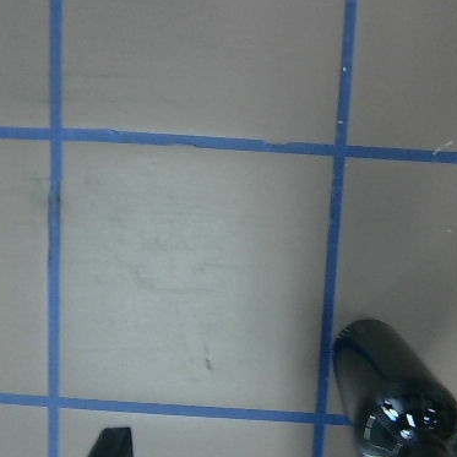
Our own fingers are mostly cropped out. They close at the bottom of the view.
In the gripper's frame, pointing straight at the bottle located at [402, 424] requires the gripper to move down.
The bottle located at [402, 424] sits 7.8 inches from the gripper's fingertips.
